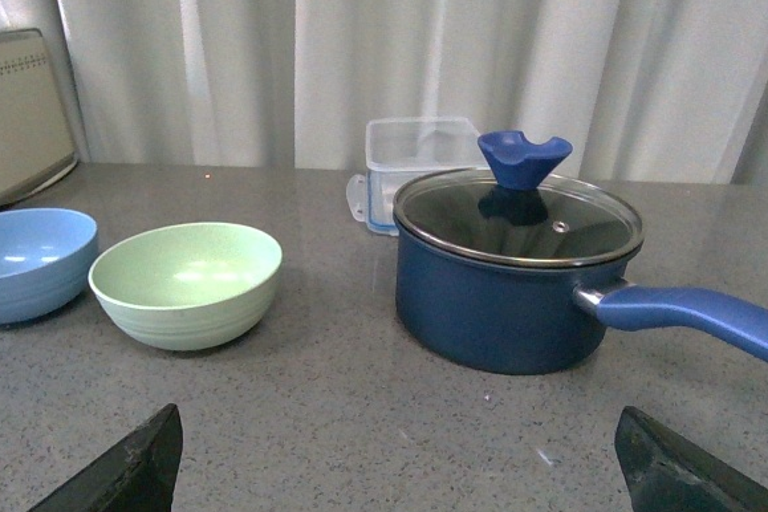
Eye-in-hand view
Prompt: Turn this photo upside down. Is the long handle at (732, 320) then to the right or left of the gripper?
Response: left

Prompt: If this photo were rotated 180 degrees, which side would the long handle be on, right or left?
Response: left

Prompt: For the slowest grab of the green bowl at (183, 287), should the gripper parked at the right or left edge of the picture be used?
Response: right

